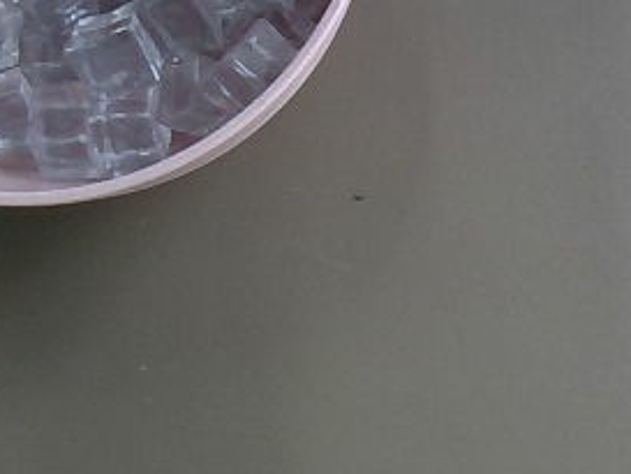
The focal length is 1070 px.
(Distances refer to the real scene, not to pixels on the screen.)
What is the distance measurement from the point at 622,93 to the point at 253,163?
0.135 m

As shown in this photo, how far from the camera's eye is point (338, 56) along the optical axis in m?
0.391

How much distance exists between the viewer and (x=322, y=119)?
0.390 m

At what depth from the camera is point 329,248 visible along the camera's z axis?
38.4cm

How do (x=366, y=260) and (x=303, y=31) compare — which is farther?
(x=366, y=260)

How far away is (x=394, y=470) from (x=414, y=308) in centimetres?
5.8

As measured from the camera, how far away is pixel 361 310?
380 mm

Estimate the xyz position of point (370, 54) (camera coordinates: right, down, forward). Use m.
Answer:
(0.020, -0.065, 0.390)

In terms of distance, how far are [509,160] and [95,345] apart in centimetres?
16.2

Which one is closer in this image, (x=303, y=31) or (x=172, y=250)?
(x=303, y=31)

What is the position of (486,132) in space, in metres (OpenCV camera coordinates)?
(0.061, -0.037, 0.381)

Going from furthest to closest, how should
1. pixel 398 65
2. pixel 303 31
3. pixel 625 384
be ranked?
pixel 398 65
pixel 625 384
pixel 303 31

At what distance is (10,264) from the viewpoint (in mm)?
400

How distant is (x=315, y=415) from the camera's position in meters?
0.378

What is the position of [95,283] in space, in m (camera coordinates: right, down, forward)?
(-0.078, 0.017, 0.395)

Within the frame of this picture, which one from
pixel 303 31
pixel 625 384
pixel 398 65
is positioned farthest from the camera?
pixel 398 65

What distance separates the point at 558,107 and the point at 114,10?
0.503ft

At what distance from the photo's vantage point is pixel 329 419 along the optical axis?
0.378 m

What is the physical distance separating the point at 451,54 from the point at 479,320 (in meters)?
0.096

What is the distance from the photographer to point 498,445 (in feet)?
1.208

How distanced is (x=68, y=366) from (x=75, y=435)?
2.5cm

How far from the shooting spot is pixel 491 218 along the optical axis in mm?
377

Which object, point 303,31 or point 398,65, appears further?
point 398,65
